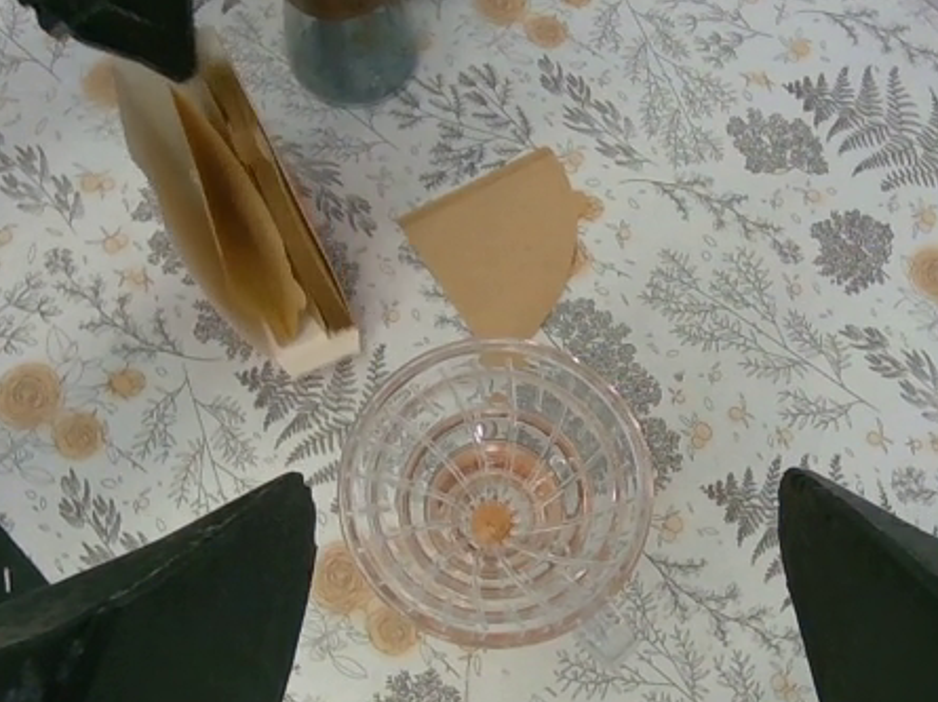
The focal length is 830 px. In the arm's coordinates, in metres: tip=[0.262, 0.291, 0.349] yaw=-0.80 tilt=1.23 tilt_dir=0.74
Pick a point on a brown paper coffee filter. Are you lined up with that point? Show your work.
Brown paper coffee filter: at (256, 262)
Where the gripper would land if lowered vertically: (523, 594)
Offset right in the image ≈ -0.141 m
Offset up in the image ≈ 0.185 m
Image right, in the arm's axes = (cos(yaw), sin(yaw)) = (cos(-0.80), sin(-0.80)) = (0.697, -0.717)
Image up, in the arm's axes = (-sin(yaw), cos(yaw)) = (0.717, 0.697)
Move = offset right × image right + offset up × image up = -0.141 × (0.697, -0.717) + 0.185 × (0.717, 0.697) = (0.034, 0.230) m
Target = tip + move = (0.262, 0.291) + (0.034, 0.230) = (0.296, 0.521) m
Distance to move = √(0.034² + 0.230²) = 0.232 m
Lined up (within 0.02 m)? 0.232 ≥ 0.02, so no
